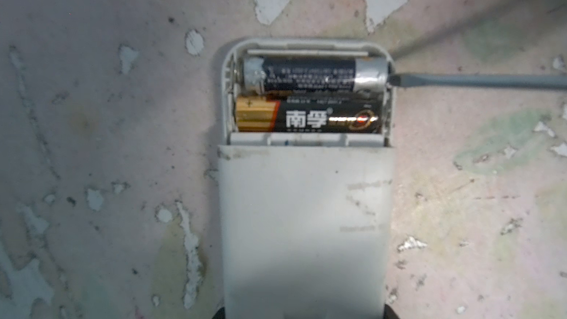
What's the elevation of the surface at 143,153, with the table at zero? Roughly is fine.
approximately 0 millimeters
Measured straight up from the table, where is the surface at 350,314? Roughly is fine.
approximately 17 millimeters
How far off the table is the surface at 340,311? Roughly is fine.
approximately 17 millimeters
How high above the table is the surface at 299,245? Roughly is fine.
approximately 17 millimeters
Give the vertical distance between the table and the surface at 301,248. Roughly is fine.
approximately 17 millimeters
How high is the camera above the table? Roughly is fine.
approximately 88 millimeters
